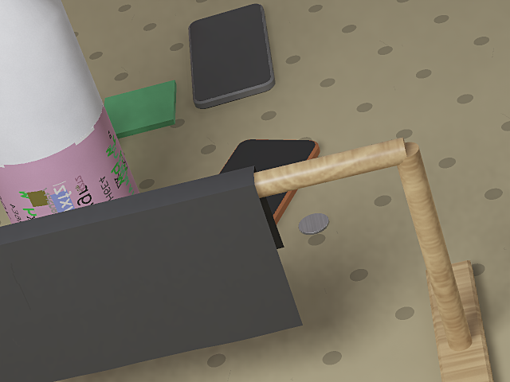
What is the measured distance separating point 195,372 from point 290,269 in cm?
10.9

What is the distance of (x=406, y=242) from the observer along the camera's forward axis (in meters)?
1.083

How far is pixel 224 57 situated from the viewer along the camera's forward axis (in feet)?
4.406

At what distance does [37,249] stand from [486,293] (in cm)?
29.6

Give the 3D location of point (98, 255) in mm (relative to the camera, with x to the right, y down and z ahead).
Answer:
(-91, 37, 915)

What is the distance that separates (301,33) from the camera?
53.36 inches

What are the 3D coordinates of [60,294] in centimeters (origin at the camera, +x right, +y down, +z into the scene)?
(-11.5, 6.1, 93.0)

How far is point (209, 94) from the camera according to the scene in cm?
130.1

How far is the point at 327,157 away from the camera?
2.914 ft

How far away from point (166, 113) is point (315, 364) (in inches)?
14.17

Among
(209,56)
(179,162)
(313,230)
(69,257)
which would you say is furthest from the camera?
(209,56)

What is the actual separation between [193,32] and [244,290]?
20.13 inches

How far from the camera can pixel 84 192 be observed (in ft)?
3.359

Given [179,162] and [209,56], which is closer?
[179,162]

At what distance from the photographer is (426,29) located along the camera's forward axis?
130.3cm

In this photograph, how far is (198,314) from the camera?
93.7 cm

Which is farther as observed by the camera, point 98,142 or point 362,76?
point 362,76
